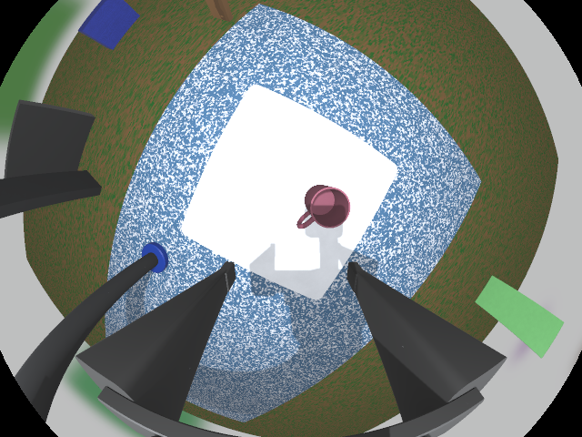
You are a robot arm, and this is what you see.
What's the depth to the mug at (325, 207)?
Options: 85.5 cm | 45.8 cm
45.8 cm
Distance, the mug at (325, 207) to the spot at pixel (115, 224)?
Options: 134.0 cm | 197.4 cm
197.4 cm
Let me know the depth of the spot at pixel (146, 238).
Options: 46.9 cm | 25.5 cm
46.9 cm
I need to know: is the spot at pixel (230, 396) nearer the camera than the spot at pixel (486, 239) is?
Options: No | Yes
Yes
